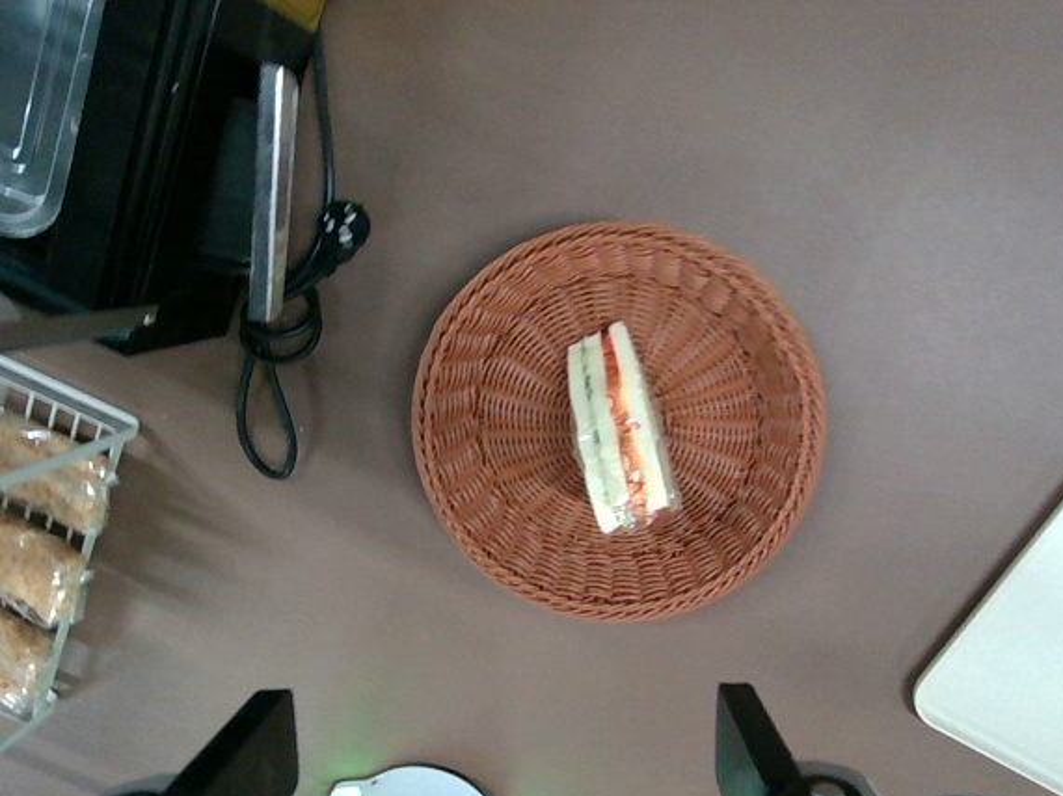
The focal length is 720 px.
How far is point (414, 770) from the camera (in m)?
0.665
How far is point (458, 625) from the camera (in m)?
0.630
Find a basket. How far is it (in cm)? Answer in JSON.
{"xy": [484, 467], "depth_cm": 56.6}
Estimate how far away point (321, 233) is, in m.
0.516
